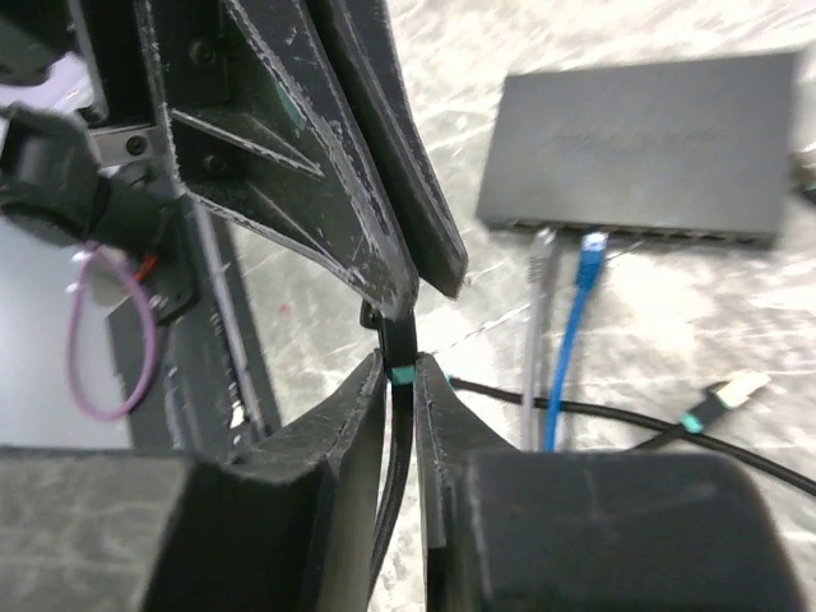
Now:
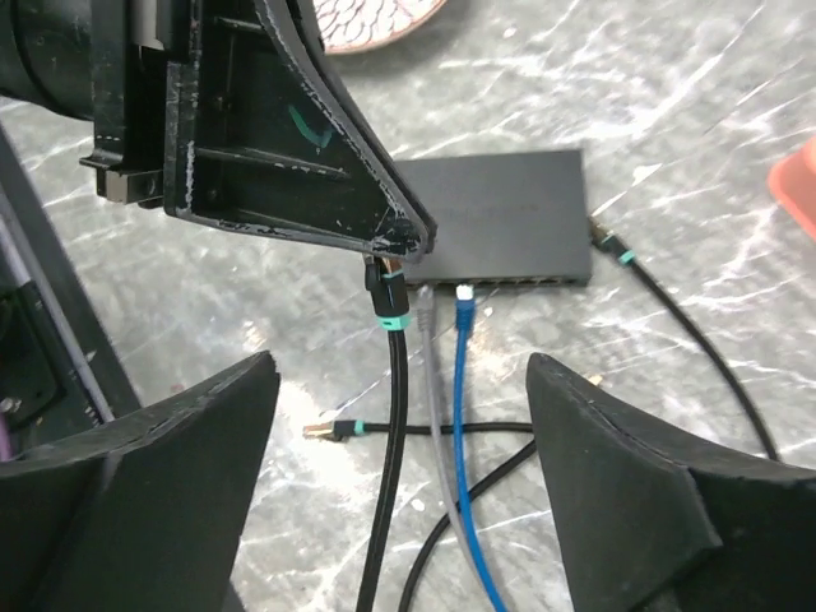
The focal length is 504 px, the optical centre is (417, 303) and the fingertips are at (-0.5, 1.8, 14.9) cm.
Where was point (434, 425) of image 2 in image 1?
[526, 396]
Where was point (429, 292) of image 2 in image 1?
[548, 237]
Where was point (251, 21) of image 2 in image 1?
out of view
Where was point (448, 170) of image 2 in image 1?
[599, 84]
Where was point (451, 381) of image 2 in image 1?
[559, 348]
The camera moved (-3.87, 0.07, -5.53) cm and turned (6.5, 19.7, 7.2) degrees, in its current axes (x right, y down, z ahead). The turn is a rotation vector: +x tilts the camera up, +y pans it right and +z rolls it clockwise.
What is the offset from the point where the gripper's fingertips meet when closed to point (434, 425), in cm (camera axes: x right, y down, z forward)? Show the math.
In image 1: (526, 396)
Lens distortion: small
Corrected for the turn = (526, 396) rotated by (-6.5, -19.7, -7.2) degrees = (366, 451)
Shift in x = 366 - 434 = -68 px
Pixels from centre = 366 - 417 = -51 px
Depth = (focal length * move right - pixels from centre * move ahead) / shift = (504 * (-3.87) - (-51) * (-5.53)) / (-68) = (-1950.48 - 282.03) / (-68) = -2232.51 / (-68) = 32.8 cm
Right of the camera = (x - centre x) * depth / focal length = (434 - 417) * 32.8 / 504 = 1.1 cm
Down from the camera = (y - centre y) * depth / focal length = (425 - 303) * 32.8 / 504 = 7.9 cm
From the fingertips = (right, down, depth) - fingertips = (1.1, 7.9, 32.8) - (-0.5, 1.8, 14.9) = (1.6, 6.1, 17.9) cm
Between the fingers? no
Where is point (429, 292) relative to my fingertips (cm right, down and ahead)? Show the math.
In image 1: (548, 237)
Lens distortion: small
Corrected for the turn = (548, 237) rotated by (-6.5, -19.7, -7.2) degrees = (366, 291)
Shift in x = 366 - 429 = -63 px
Pixels from centre = 366 - 417 = -51 px
Depth = (focal length * move right - pixels from centre * move ahead) / shift = (504 * (-3.87) - (-51) * (-5.53)) / (-63) = (-1950.48 - 282.03) / (-63) = -2232.51 / (-63) = 35.4 cm
Right of the camera = (x - centre x) * depth / focal length = (429 - 417) * 35.4 / 504 = 0.8 cm
Down from the camera = (y - centre y) * depth / focal length = (292 - 303) * 35.4 / 504 = -0.8 cm
From the fingertips = (right, down, depth) - fingertips = (0.8, -0.8, 35.4) - (-0.5, 1.8, 14.9) = (1.3, -2.6, 20.5) cm
Between the fingers? no
